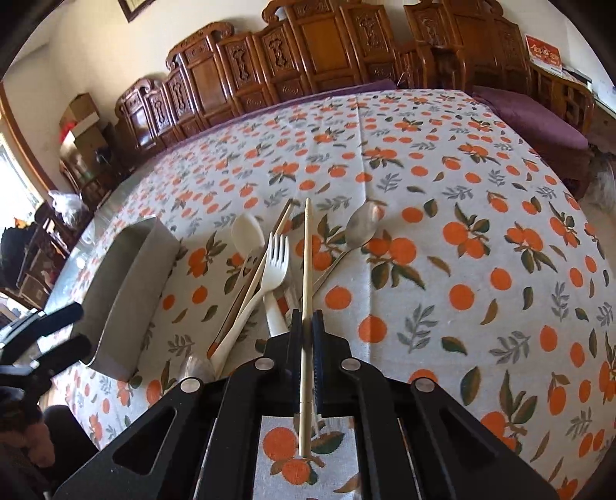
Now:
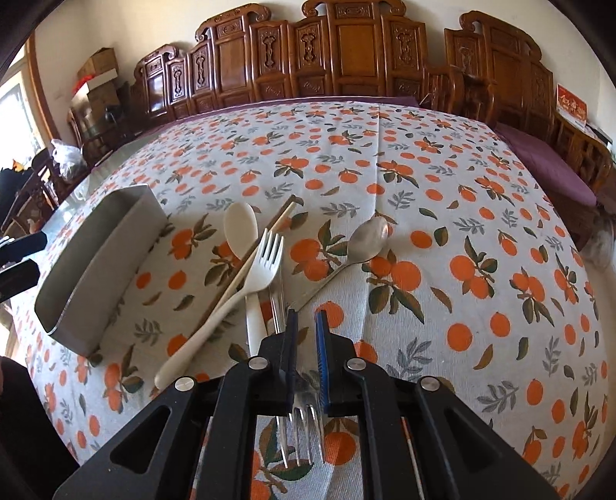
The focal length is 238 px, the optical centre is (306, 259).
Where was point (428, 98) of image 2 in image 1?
[403, 77]
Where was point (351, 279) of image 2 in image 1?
[353, 263]
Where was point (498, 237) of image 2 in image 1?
[487, 198]
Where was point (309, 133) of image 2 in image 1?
[295, 137]
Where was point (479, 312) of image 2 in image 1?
[477, 271]
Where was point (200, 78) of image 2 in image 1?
[180, 104]
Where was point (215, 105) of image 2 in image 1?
[201, 127]
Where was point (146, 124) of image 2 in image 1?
[139, 159]
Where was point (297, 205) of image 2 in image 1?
[294, 207]
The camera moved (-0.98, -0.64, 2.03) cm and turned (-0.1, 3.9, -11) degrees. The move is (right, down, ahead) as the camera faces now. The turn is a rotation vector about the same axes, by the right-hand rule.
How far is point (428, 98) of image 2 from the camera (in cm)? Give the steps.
In image 1: (403, 77)
Lens distortion: too large to triangulate
Depth ~ 74.7 cm
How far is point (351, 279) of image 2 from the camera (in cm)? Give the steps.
In image 1: (353, 263)
Lens distortion: small
Corrected for the turn = (353, 263) rotated by (0.1, -3.9, 11) degrees = (335, 270)
Parallax in x = 335 - 351 = -16 px
Pixels from centre = 335 - 306 = 29 px
Depth = (focal length * move right - pixels from centre * move ahead) / parallax = (238 * (-0.98) - 29 * 2.03) / (-16) = (-233.24 - 58.87) / (-16) = -292.11 / (-16) = 18.3 cm
